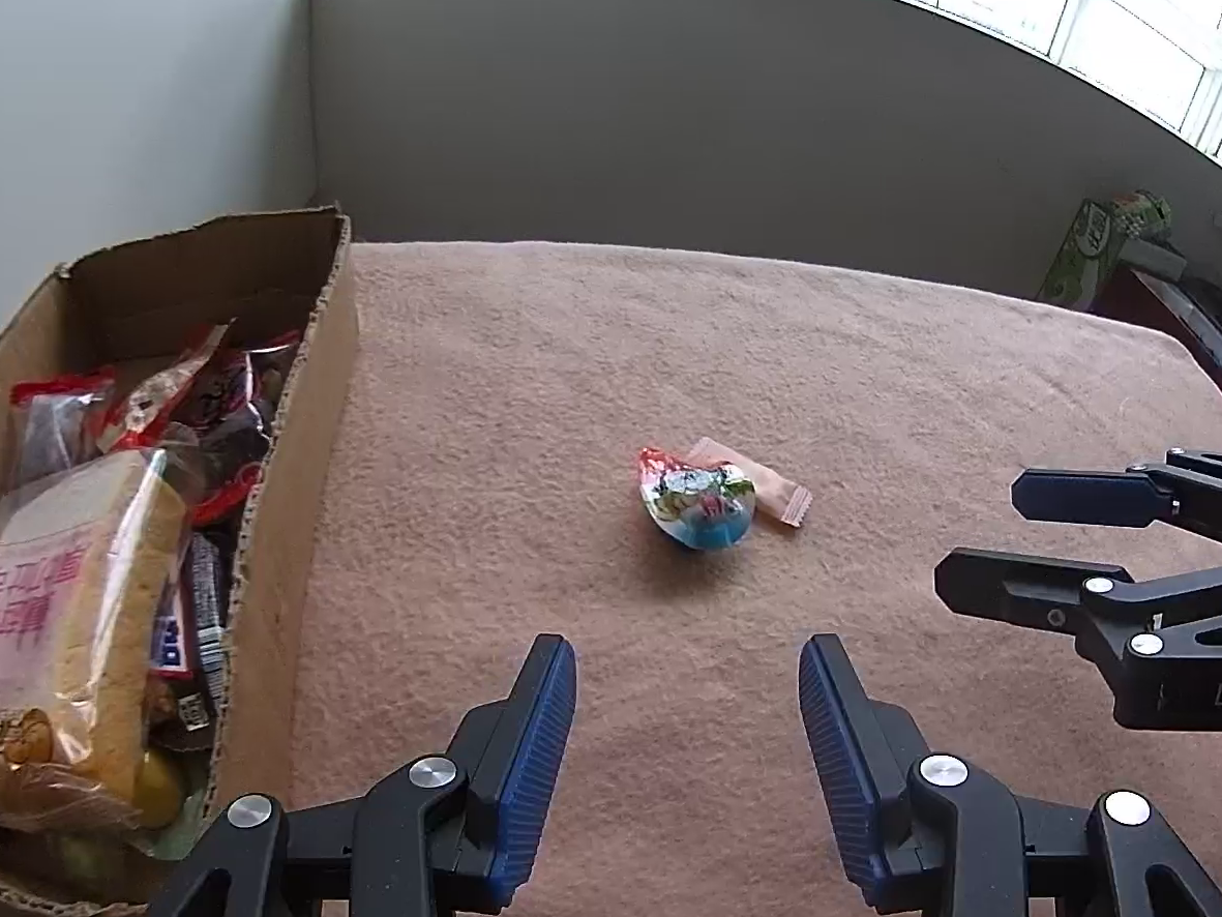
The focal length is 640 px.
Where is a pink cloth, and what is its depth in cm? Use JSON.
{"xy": [804, 379], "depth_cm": 29.1}
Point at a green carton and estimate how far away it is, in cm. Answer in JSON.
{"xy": [1109, 244], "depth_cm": 77.1}
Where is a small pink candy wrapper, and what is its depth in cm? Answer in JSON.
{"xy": [775, 495], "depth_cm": 23.3}
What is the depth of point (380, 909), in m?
0.052
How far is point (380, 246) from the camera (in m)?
0.308
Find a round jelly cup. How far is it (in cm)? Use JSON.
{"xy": [701, 505], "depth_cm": 20.5}
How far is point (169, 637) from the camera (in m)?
0.124
